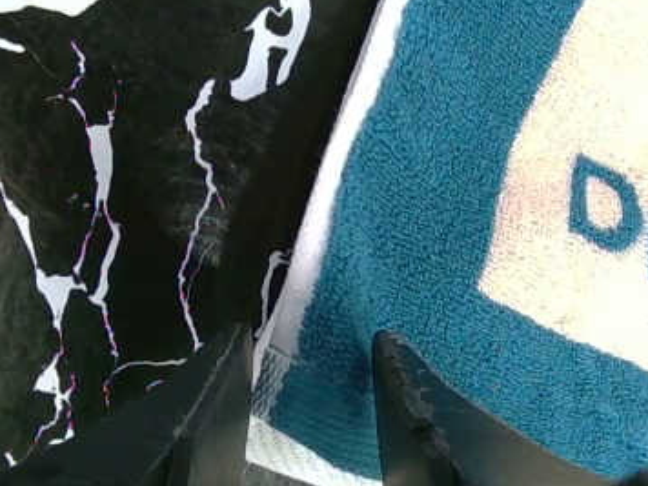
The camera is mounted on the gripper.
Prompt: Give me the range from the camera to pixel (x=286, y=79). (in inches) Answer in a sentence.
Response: From the lens, pixel (x=286, y=79) is about 6.8 inches away.

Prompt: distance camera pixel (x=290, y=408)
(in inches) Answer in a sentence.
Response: Pixel (x=290, y=408) appears at a camera distance of 6.8 inches.

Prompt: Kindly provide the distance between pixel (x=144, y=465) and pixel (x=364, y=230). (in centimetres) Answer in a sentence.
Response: Measured point to point, pixel (x=144, y=465) and pixel (x=364, y=230) are 10.6 centimetres apart.

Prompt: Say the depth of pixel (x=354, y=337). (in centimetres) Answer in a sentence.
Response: From where the picture was taken, pixel (x=354, y=337) is about 17.6 centimetres away.

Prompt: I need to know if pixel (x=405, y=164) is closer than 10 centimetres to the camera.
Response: No

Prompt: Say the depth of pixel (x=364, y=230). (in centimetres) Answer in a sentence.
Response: From the lens, pixel (x=364, y=230) is about 17.4 centimetres away.

